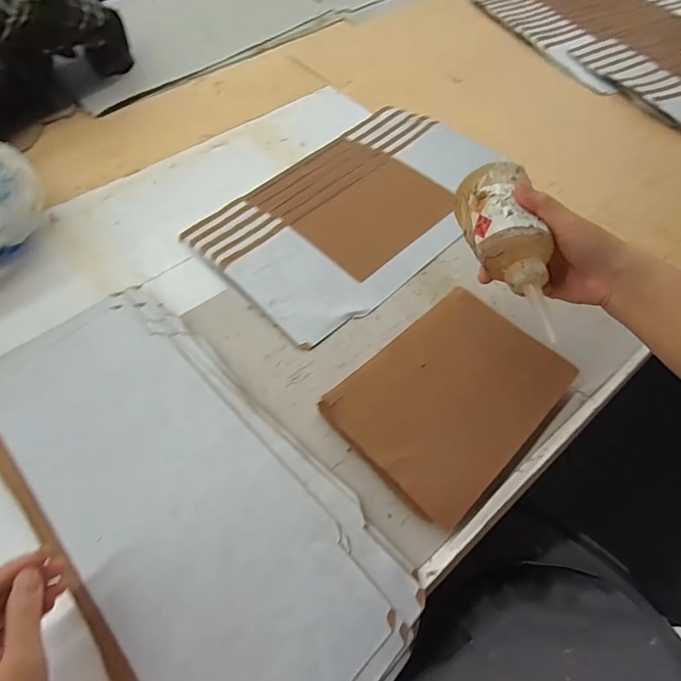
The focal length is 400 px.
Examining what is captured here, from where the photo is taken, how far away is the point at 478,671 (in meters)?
0.242

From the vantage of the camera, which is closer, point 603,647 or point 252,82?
point 603,647

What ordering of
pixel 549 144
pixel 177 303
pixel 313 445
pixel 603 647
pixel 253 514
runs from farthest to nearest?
pixel 549 144 → pixel 177 303 → pixel 313 445 → pixel 253 514 → pixel 603 647

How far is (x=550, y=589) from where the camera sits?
1.251 feet

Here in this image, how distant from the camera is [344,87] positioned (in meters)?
0.708

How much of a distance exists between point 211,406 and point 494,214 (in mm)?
312

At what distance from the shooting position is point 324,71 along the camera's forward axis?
2.374 feet

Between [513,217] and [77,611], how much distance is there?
46.7 centimetres

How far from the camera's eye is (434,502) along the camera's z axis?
0.342 m

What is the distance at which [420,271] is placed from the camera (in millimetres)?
497

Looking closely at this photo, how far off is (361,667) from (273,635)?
0.068 metres

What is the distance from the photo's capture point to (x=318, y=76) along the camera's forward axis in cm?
71.5

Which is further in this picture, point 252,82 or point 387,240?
point 252,82

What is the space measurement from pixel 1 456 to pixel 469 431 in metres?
0.442

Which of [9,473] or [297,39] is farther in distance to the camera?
[297,39]

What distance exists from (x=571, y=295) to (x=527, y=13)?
76.5cm

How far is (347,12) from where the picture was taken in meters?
0.828

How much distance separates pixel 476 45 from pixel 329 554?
856mm

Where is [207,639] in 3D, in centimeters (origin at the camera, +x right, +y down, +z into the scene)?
(-9.8, 22.1, 29.8)

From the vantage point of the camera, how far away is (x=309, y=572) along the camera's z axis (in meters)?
0.321

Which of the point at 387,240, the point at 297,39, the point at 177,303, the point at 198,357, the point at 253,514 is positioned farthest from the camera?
the point at 297,39

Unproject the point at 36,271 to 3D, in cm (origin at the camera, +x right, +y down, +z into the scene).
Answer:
(-37.2, -8.4, 49.2)

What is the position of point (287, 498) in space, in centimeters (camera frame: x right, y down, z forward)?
(-4.7, 13.8, 35.2)
